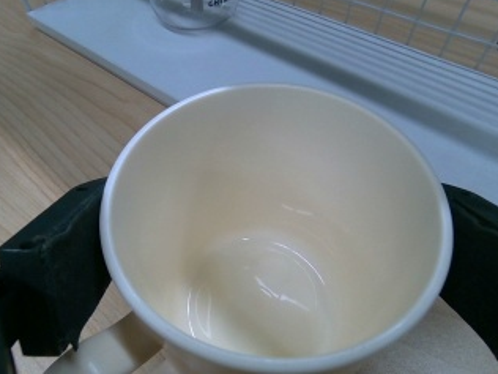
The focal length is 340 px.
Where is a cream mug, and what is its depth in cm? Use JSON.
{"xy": [275, 232], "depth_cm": 14.2}
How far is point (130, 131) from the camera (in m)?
0.23
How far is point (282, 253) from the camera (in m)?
0.14
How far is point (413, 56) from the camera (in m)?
0.24
